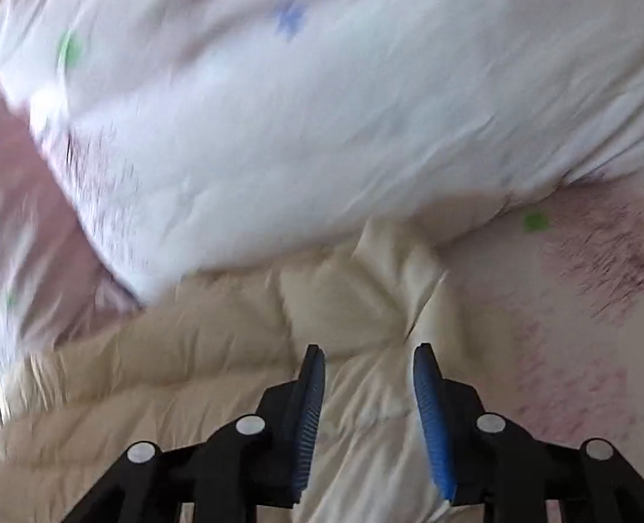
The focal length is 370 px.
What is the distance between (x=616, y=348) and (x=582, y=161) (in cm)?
11.9

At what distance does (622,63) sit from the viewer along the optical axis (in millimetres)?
123

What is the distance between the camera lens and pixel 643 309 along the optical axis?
0.157 m

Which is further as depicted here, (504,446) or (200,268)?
(200,268)

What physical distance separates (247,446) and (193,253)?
190mm

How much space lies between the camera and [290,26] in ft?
0.440

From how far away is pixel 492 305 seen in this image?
211 mm

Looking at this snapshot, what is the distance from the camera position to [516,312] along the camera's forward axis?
7.84 inches

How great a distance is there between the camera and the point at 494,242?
0.241m

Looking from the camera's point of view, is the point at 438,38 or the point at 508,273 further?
the point at 508,273

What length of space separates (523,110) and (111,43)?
20.3 centimetres

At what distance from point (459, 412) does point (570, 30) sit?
16.8 centimetres

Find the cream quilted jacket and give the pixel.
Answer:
(178,391)

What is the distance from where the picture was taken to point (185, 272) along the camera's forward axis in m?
0.256

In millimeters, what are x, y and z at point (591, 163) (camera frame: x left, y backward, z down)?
(-176, -191, -67)

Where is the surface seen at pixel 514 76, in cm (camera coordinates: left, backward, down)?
(-8.5, -13.6, -8.6)

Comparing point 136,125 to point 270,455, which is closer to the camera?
point 270,455

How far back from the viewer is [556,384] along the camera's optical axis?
159mm
